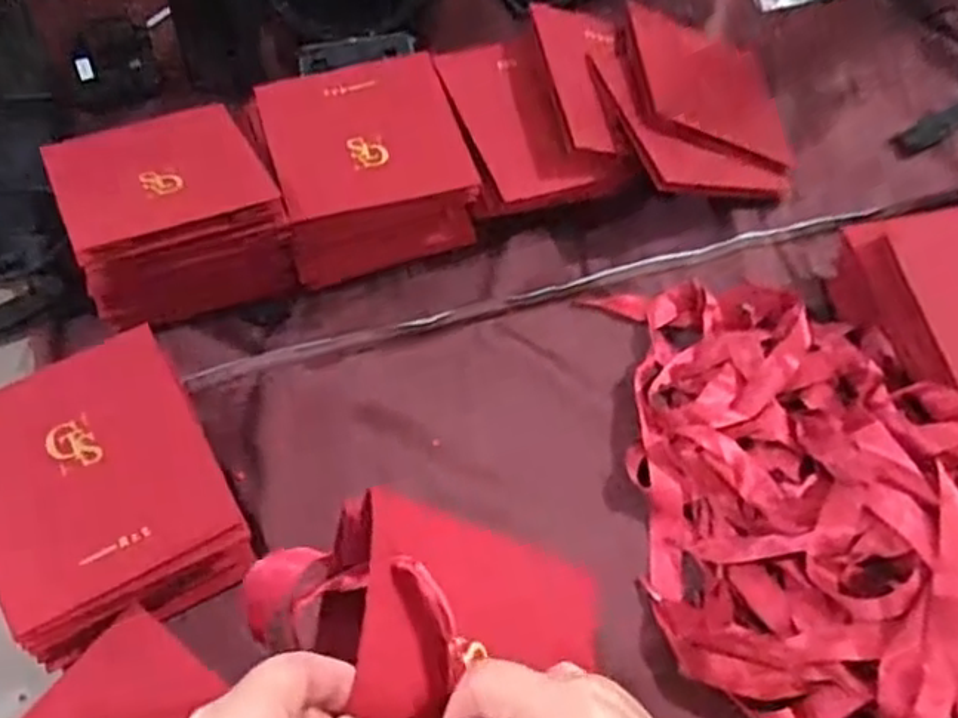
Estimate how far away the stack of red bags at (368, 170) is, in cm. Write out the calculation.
Opposite edges: (350, 66), (399, 264)
True size ≈ 15.9 cm
Apparent size = √((399 − 350)² + (264 − 66)²) = 204 px
Focal length ≈ 880 px
Depth = focal length × true size ÷ apparent size = 880 × 15.9 ÷ 204 = 68.6 cm
